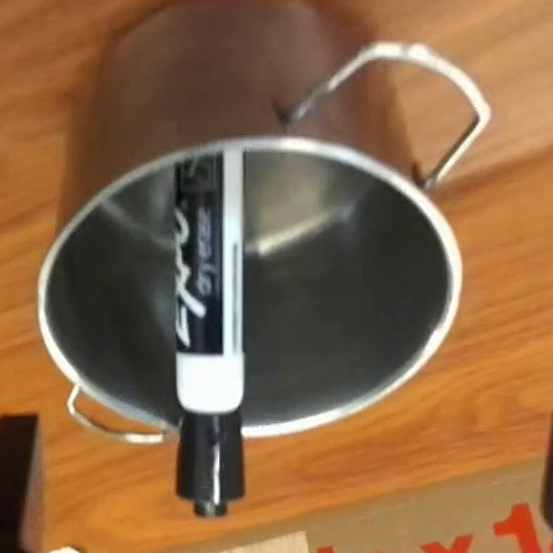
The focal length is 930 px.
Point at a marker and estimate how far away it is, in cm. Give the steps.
Pixel: (207, 394)
Edge pixels: (174, 332), (240, 332)
Size in the image = 240 − 174 = 66 px
True size ≈ 1.6 cm
Distance from the camera = focal length × true size / size in the image = 930 × 1.6 / 66 = 22.5 cm
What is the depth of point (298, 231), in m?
0.28
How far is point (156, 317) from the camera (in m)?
0.27
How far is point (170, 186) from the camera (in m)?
0.27
